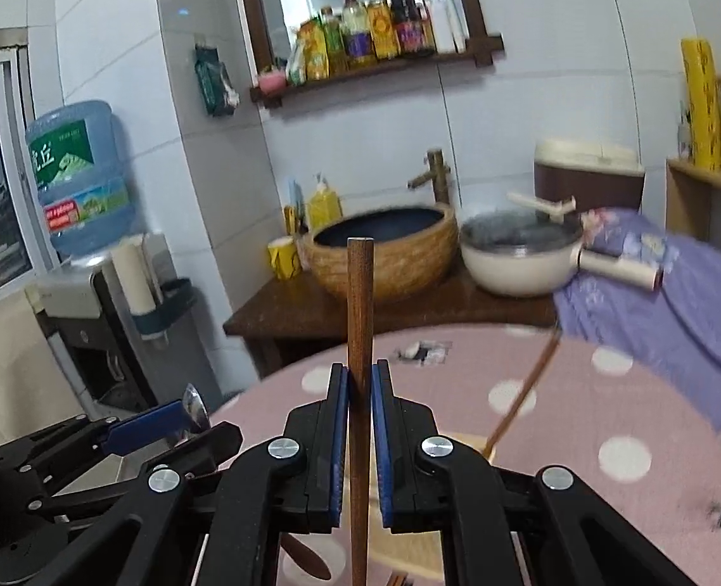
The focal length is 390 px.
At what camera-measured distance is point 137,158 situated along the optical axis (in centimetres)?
88.2

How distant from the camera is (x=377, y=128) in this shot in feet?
3.57

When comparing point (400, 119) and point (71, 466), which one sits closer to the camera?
point (71, 466)

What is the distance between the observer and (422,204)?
45.32 inches

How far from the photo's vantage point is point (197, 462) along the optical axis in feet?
0.48

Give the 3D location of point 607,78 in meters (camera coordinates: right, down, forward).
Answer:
(0.716, -0.609, 0.828)

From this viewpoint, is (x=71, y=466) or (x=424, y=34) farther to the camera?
(x=424, y=34)

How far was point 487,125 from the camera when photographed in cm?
100.0

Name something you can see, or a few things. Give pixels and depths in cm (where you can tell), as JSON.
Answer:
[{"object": "brown chopstick", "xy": [359, 315], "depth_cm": 12.1}, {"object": "water dispenser", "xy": [83, 246]}]

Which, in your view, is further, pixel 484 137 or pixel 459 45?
pixel 484 137

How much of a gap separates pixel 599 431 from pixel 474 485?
0.46 meters

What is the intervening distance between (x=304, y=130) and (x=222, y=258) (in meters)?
0.49

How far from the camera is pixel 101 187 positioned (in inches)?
30.51

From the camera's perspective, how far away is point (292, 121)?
114.3 centimetres

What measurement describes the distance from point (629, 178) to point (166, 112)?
1150mm

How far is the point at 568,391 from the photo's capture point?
491 millimetres

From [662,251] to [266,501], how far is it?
0.81 m

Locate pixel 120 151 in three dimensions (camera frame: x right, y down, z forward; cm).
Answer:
(-67.4, -38.6, 88.7)
